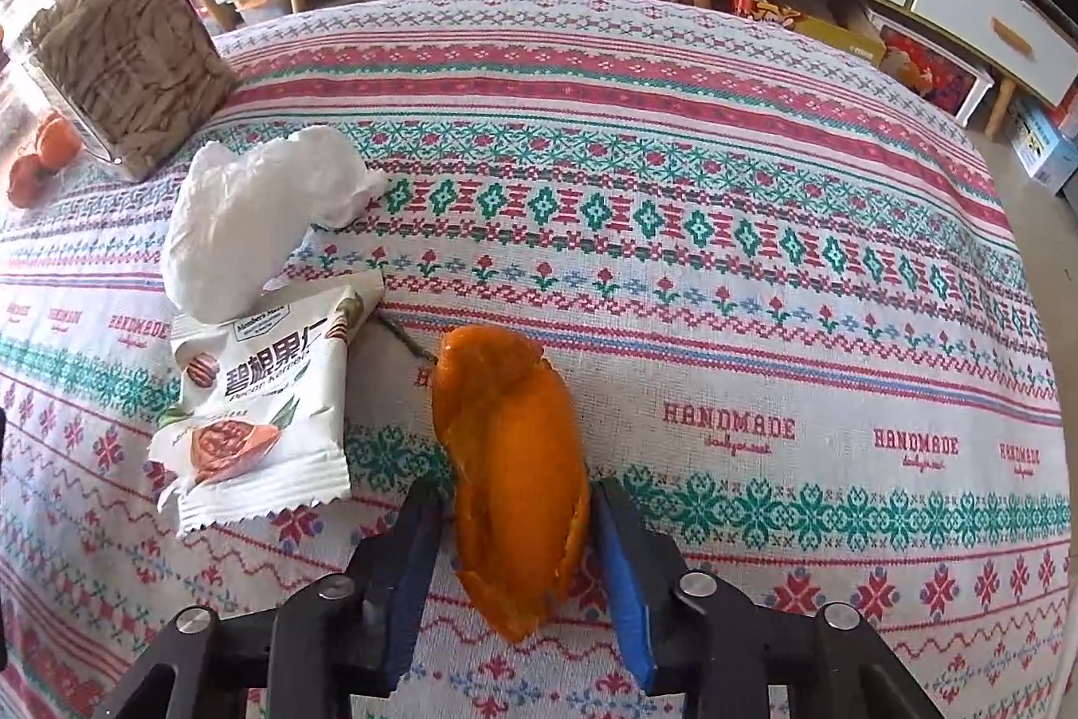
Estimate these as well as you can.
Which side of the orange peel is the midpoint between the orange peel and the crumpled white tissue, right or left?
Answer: left
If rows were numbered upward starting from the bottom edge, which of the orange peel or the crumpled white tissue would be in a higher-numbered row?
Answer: the crumpled white tissue
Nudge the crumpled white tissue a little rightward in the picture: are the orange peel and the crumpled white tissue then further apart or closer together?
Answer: closer together
